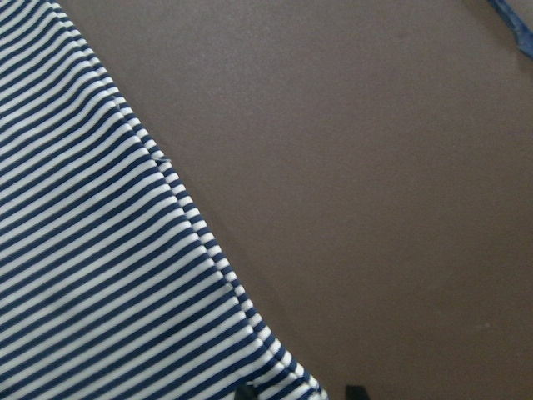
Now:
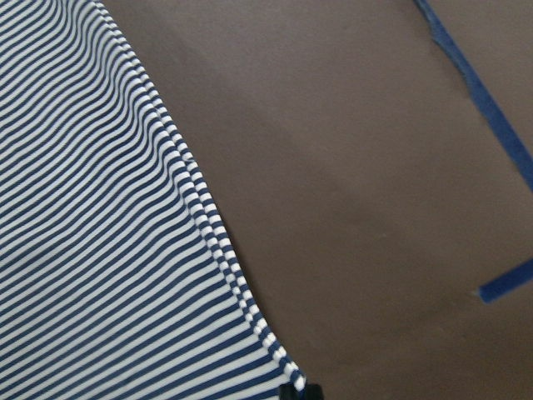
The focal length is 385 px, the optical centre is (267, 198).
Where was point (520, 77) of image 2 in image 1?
out of view
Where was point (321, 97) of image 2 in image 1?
[379, 128]
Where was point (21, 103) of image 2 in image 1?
out of view
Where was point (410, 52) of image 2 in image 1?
[495, 67]
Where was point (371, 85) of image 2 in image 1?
[447, 110]
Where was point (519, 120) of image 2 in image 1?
out of view
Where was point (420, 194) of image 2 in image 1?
out of view
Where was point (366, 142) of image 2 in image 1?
[448, 187]
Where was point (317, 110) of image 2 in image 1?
[376, 145]
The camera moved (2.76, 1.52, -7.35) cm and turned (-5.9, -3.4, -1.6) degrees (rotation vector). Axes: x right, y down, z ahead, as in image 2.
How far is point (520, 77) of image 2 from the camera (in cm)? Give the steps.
Match in image 1: out of view, so can't triangulate
Depth ~ 22.3 cm
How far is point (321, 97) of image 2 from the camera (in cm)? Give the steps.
Match in image 1: (379, 128)
Lens distortion: small
With the camera's turn undone = (379, 128) rotated by (5.9, 3.4, 1.6) degrees = (410, 88)
Parallax in x = 410 - 321 = 89 px
Pixels from centre = 410 - 267 = 143 px
Depth = (focal length * move right - pixels from centre * move ahead) / parallax = (385 * 2.76 - 143 * (-7.35)) / 89 = (1062.6 - (-1051.05)) / 89 = 2113.65 / 89 = 23.7 cm
